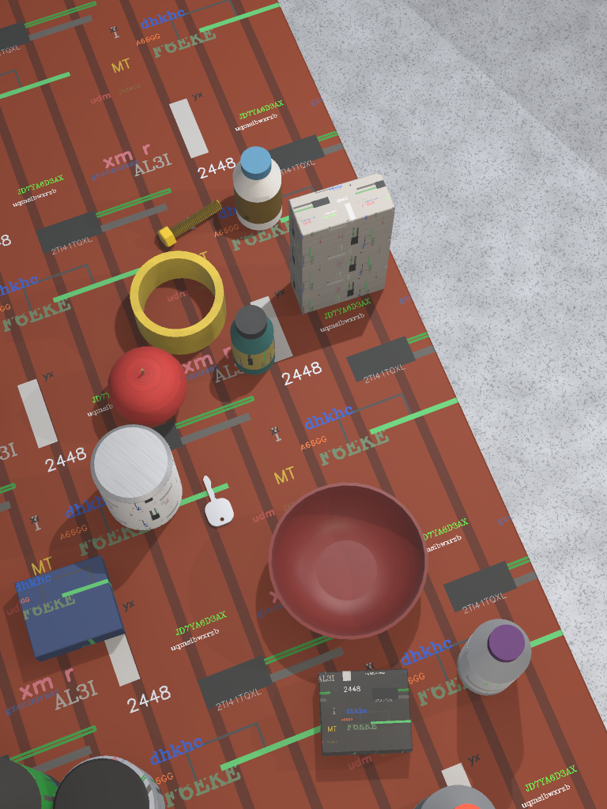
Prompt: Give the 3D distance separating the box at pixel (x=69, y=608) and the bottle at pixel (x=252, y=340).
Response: ~0.30 metres

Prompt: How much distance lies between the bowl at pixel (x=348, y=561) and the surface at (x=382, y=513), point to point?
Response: ~0.06 metres

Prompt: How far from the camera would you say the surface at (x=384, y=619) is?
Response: ~1.26 metres

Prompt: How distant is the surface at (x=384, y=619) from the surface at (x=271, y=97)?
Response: ~0.58 metres

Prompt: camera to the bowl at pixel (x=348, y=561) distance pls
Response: ~1.30 metres

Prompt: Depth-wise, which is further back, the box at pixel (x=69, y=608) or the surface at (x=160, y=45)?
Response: the surface at (x=160, y=45)

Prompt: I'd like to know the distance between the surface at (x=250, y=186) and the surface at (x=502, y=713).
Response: ~0.56 metres

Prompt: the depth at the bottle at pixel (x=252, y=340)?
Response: ~1.30 metres

